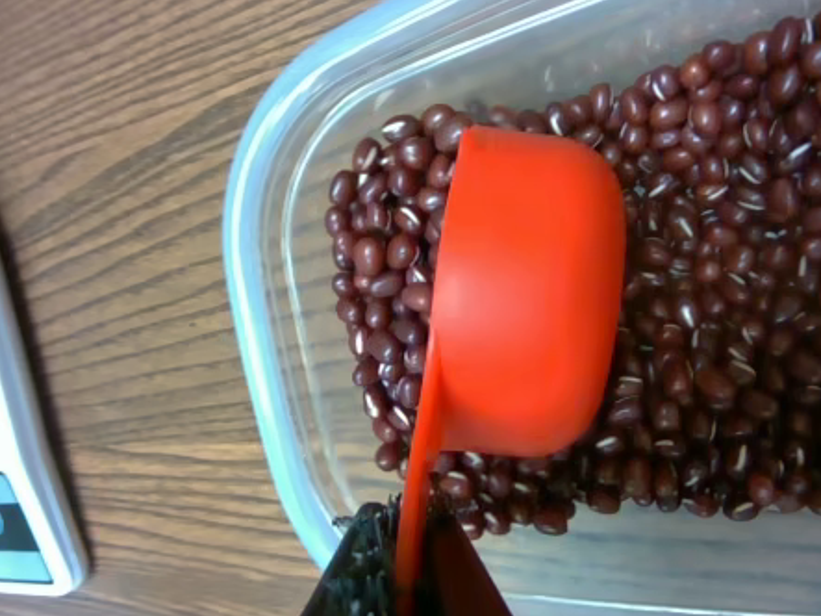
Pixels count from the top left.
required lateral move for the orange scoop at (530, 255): right
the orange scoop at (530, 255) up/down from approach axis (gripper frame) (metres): 0.04 up
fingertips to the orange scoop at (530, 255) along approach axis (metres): 0.02
